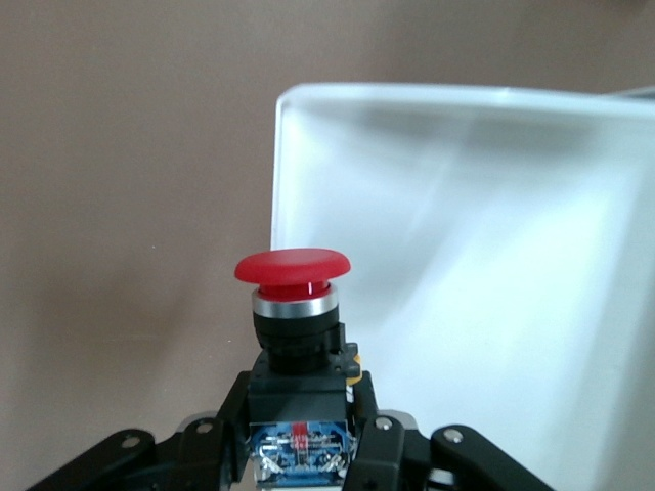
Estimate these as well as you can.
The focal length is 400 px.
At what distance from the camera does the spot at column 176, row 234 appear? 338 mm
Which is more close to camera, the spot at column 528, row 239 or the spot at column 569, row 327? The spot at column 528, row 239
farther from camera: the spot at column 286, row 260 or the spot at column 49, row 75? The spot at column 49, row 75
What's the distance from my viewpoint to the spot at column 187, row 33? 292 mm
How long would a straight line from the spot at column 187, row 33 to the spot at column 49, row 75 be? 110 mm
